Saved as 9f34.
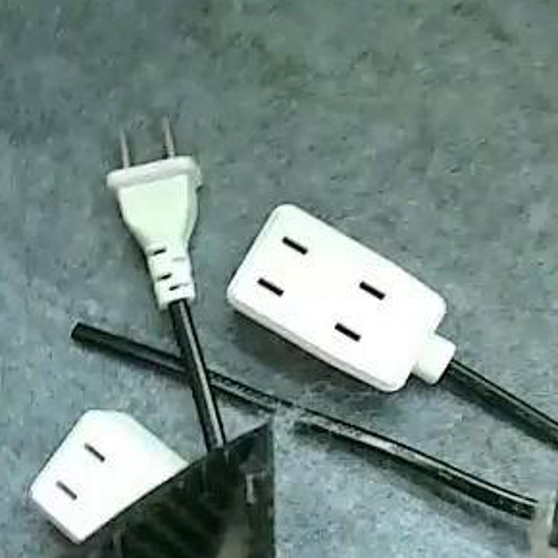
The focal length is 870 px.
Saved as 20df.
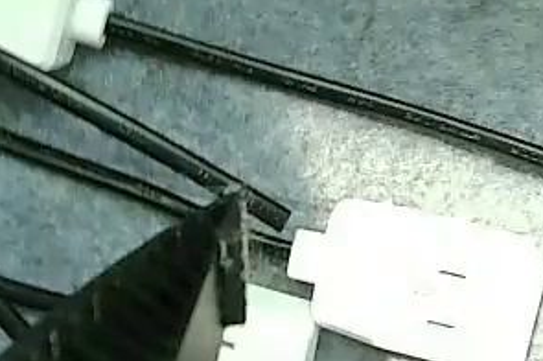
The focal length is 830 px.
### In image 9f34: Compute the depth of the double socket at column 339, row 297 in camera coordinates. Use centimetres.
21.1 cm

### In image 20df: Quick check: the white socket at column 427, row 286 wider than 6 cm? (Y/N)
N

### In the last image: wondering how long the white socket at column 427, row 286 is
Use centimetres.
6.2 cm

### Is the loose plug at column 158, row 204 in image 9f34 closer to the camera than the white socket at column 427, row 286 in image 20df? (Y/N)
N

